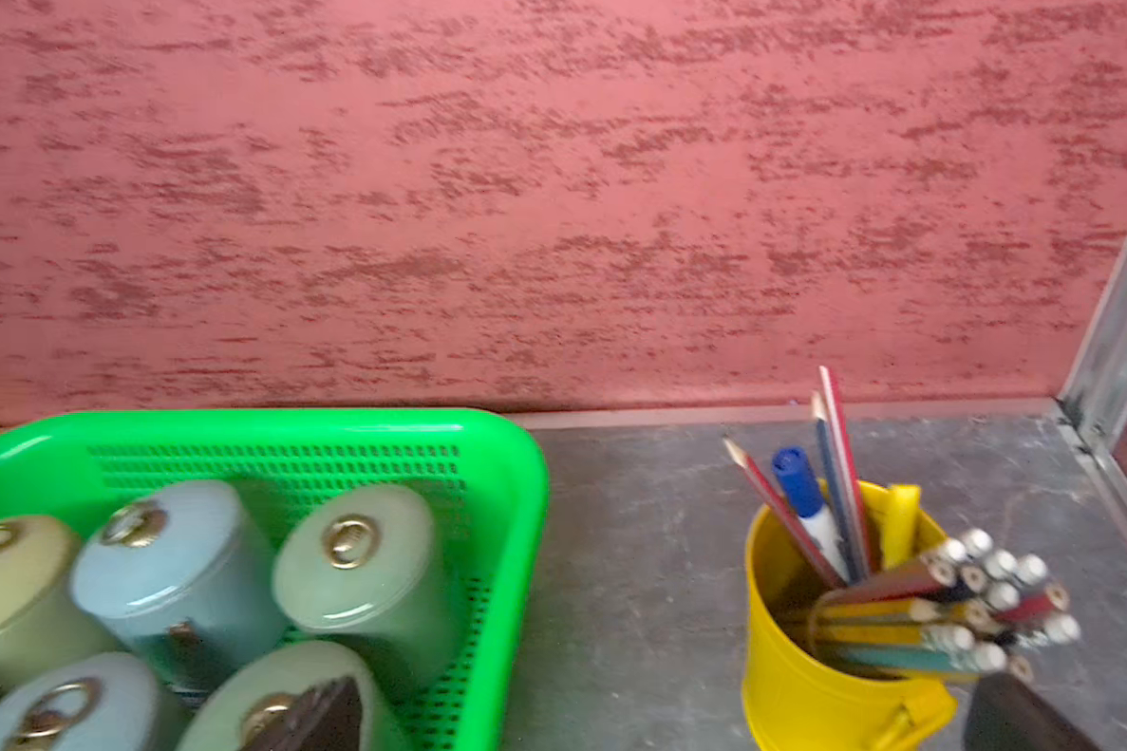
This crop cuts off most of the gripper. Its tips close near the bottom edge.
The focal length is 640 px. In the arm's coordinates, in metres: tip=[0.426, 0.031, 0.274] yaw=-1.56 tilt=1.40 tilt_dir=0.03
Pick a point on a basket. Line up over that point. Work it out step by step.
Basket: at (512, 544)
Spot straight below the gripper: below the picture
Error right in the picture ≈ -0.085 m
Error up in the picture ≈ 0.157 m
Picture right, in the arm's axes = (cos(yaw), sin(yaw)) = (cos(-1.56), sin(-1.56)) = (0.011, -1.000)
Picture up, in the arm's axes = (-sin(yaw), cos(yaw)) = (1.000, 0.011)
Move = error right × picture right + error up × picture up = -0.085 × (0.011, -1.000) + 0.157 × (1.000, 0.011) = (0.156, 0.087) m
Goal = tip + move = (0.426, 0.031) + (0.156, 0.087) = (0.582, 0.118) m
Length of the move = √(0.156² + 0.087²) = 0.179 m
Already lined up (within 0.02 m)? 0.179 ≥ 0.02, so no
